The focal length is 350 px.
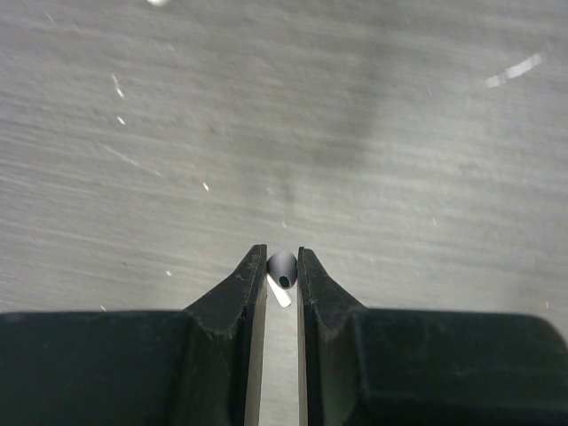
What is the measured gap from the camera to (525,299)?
21.1cm

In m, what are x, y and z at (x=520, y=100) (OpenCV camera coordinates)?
(0.107, -0.052, 0.156)

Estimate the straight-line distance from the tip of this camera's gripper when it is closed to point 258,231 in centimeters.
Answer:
5.9

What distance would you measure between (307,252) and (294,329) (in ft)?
0.416

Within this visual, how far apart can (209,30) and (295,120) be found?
5.6 centimetres

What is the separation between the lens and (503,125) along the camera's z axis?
16.2 centimetres

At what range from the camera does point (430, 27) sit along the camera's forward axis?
0.478ft

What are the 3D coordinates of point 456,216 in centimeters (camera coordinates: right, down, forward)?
(9.4, 0.1, 18.8)

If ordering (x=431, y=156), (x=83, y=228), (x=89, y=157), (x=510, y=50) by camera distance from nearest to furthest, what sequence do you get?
(x=510, y=50) < (x=431, y=156) < (x=89, y=157) < (x=83, y=228)

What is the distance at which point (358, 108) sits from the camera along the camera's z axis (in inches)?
6.53

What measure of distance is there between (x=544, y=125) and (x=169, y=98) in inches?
7.09

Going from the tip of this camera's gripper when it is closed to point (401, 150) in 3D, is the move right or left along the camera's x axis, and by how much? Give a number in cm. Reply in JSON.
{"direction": "right", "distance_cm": 6.1}

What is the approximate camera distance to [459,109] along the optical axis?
161mm

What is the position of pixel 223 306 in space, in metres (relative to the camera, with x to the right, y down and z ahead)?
(-0.015, 0.022, 0.083)

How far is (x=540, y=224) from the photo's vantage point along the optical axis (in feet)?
0.609

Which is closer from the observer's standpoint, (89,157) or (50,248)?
(89,157)

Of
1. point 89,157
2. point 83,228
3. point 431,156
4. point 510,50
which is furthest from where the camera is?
point 83,228

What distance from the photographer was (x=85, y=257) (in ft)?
0.763

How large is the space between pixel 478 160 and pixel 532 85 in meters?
0.038

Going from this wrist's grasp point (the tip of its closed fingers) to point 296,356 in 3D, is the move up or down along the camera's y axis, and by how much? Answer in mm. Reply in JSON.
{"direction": "down", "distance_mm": 89}

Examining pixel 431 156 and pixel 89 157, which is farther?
pixel 89 157

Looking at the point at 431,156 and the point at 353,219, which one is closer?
the point at 431,156

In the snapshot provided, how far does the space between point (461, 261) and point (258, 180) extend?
127mm

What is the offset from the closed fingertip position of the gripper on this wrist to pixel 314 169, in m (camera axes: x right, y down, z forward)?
(0.018, -0.040, 0.034)

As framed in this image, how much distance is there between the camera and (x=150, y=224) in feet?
0.700

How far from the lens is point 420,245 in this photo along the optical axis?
0.200 m

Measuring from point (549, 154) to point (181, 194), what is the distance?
19.2cm
